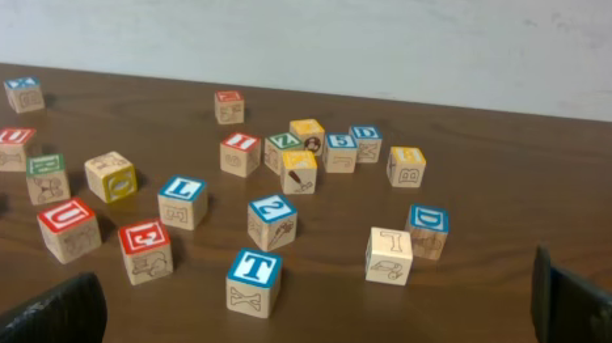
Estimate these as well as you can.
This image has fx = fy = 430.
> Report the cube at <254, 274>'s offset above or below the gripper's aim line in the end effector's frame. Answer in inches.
Down 4.5 inches
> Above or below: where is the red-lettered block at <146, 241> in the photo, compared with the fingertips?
Above
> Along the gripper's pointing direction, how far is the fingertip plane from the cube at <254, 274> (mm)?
About 150 millimeters
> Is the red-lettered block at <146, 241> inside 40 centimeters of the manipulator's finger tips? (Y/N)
Y
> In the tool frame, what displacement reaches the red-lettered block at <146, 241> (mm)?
Left 118 millimeters, down 105 millimeters, forward 170 millimeters
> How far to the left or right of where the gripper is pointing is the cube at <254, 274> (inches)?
Left 1.6 inches
